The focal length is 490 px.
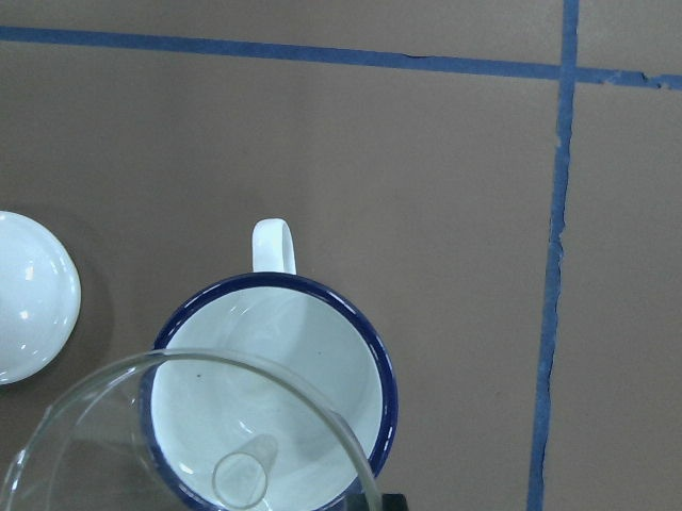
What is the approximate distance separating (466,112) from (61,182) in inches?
10.32

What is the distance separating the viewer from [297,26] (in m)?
0.316

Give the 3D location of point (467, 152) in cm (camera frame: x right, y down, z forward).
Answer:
(7.9, -6.6, 30.9)

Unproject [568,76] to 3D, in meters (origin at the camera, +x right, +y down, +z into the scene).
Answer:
(0.142, -0.114, 0.309)

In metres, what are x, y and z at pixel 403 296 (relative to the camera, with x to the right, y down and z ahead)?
(0.039, 0.024, 0.307)

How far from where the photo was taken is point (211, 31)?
1.044 feet

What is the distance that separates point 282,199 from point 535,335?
0.582 feet

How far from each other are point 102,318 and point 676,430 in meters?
0.360

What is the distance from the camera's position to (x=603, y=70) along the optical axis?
1.011ft

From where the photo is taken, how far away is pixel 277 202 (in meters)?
0.312

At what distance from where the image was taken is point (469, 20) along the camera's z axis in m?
0.312

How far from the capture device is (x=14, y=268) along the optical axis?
0.307m

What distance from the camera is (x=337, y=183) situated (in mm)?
311

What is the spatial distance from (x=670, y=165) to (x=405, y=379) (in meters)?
0.210

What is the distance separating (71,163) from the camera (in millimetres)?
318

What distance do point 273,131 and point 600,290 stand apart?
8.88 inches

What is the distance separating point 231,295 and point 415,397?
0.476 ft

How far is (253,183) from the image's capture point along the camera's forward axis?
0.313 m
